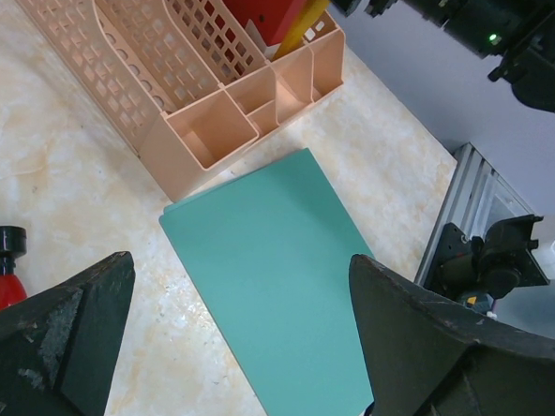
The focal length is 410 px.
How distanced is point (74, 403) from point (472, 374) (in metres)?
0.087

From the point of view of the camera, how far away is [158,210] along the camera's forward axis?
0.432m

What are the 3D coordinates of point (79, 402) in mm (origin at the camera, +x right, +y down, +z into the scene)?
(-50, 49, 96)

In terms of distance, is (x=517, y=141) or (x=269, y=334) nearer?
(x=269, y=334)

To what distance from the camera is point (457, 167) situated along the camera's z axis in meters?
0.781

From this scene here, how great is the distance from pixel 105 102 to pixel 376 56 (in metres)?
0.549

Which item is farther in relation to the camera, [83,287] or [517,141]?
[517,141]

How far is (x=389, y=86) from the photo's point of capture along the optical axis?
81.9 cm

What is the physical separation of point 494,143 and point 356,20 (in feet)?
1.149

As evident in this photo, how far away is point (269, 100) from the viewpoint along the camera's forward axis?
1.623 ft

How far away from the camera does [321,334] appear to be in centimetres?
48.7

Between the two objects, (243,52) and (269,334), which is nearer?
(269,334)

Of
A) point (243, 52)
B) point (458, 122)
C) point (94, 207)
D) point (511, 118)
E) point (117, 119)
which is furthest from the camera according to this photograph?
point (458, 122)

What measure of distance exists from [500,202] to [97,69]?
74.1 cm

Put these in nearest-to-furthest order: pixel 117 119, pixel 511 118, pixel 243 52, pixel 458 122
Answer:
pixel 117 119 → pixel 243 52 → pixel 511 118 → pixel 458 122

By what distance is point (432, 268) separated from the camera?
0.627 meters

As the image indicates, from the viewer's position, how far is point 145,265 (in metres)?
0.403

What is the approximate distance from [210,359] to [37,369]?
0.353 meters

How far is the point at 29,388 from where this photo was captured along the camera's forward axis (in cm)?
7.3

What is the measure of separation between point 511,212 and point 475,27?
21.56 inches

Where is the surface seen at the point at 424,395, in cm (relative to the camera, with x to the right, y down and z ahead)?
(3.2, 4.1, 9.0)

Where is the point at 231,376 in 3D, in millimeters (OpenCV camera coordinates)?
(-49, 174, 412)

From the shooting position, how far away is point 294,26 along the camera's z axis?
1.602 ft
